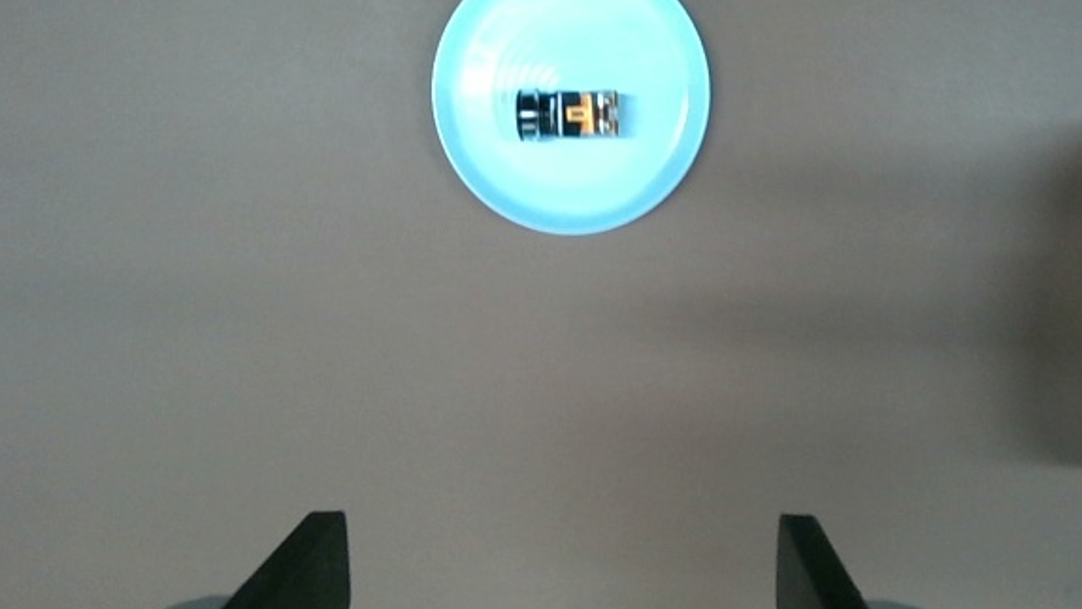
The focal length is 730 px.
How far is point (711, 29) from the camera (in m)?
0.493
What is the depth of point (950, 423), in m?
0.549
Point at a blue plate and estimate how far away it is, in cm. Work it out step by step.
Location: (568, 19)
Endpoints: (432, 91), (709, 91)
Apparent size = 709 − 432 = 277 px
True size ≈ 18.5 cm
Distance = focal length × true size / apparent size = 730 × 18.5 / 277 = 48.8 cm
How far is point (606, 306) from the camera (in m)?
0.535
